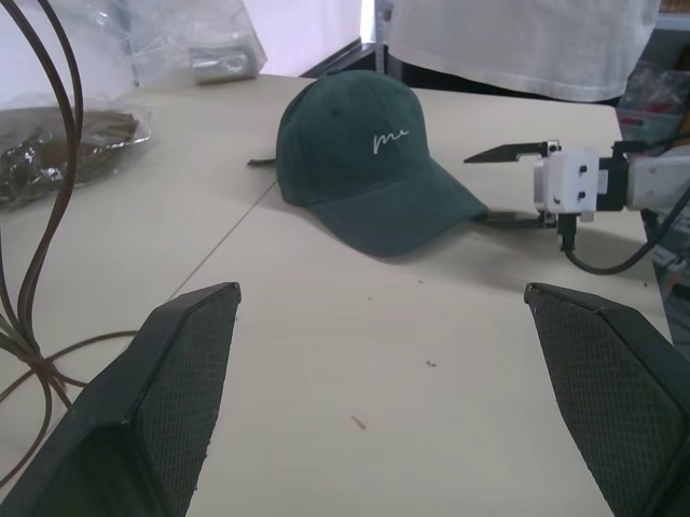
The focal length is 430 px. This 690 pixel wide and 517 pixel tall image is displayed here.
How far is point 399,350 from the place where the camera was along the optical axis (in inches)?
11.98

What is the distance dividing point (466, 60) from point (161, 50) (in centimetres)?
51.1

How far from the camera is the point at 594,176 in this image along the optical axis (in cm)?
32.3

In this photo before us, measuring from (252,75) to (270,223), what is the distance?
447 mm

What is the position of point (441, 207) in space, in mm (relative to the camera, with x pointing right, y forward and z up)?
(90, 402, 51)

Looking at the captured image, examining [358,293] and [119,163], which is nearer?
[358,293]

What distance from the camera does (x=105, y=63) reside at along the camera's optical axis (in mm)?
671

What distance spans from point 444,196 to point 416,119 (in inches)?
3.58

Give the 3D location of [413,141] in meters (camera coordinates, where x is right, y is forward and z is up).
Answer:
(0.068, 0.423, 0.119)

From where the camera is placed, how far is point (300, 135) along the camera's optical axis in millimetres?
419

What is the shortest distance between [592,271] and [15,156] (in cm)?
58.4

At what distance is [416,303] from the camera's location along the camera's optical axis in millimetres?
341

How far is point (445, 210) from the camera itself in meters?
0.40

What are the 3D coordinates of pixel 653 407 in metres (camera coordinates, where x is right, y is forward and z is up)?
(0.045, 0.061, -0.021)

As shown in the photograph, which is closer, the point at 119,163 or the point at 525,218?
the point at 525,218

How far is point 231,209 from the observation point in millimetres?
453

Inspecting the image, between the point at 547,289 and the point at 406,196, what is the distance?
1.051 feet

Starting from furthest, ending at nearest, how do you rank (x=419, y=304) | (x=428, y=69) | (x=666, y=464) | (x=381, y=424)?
(x=428, y=69) → (x=419, y=304) → (x=381, y=424) → (x=666, y=464)

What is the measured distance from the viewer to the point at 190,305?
0.257 ft

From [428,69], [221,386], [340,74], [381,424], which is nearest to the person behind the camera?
[221,386]

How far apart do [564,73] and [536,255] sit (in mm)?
444

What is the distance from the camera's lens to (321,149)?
411 millimetres

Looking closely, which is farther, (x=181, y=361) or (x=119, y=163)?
(x=119, y=163)
